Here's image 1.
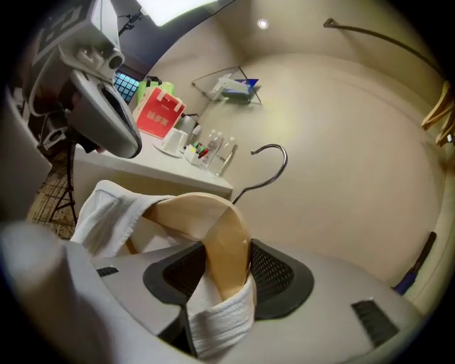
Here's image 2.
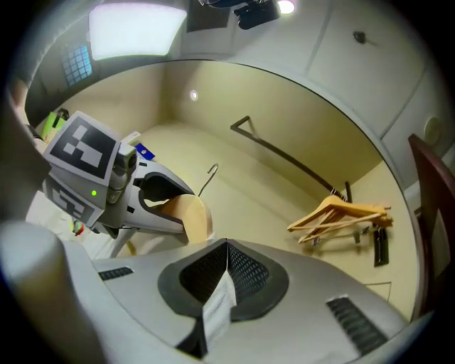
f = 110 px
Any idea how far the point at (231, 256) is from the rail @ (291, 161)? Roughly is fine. Somewhere around 508 mm.
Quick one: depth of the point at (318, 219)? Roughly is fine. 424 mm from the camera.
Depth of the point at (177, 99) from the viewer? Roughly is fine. I'd say 811 mm.
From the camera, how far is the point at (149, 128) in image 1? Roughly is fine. Roughly 480 mm.
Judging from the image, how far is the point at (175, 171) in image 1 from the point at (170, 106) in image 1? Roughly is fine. Estimated: 466 mm.
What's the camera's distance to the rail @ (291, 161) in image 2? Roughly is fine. Estimated at 464 mm.
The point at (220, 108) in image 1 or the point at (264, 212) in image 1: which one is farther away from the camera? The point at (220, 108) in image 1, by depth.
